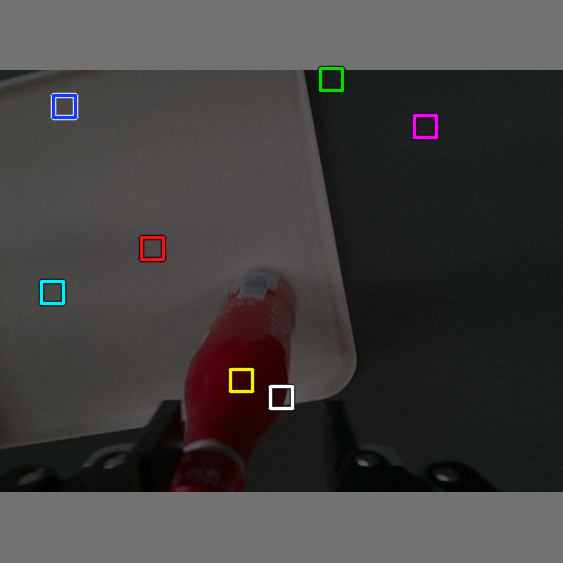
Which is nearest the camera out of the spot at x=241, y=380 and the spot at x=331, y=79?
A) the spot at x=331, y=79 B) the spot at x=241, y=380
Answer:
B) the spot at x=241, y=380
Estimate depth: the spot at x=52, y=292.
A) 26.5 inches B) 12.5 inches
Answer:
B) 12.5 inches
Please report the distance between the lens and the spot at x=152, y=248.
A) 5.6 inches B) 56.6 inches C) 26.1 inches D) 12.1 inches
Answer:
D) 12.1 inches
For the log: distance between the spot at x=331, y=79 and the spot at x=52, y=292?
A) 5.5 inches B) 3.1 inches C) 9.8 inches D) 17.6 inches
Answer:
C) 9.8 inches
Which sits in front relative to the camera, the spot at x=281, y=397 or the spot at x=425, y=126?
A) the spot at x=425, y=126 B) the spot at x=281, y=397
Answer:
B) the spot at x=281, y=397
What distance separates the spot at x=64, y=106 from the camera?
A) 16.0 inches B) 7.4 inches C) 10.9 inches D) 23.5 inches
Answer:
C) 10.9 inches
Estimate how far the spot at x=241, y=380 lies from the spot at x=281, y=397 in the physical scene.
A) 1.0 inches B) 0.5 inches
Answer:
A) 1.0 inches
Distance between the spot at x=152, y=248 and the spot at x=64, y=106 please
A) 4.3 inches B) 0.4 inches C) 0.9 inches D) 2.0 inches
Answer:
A) 4.3 inches
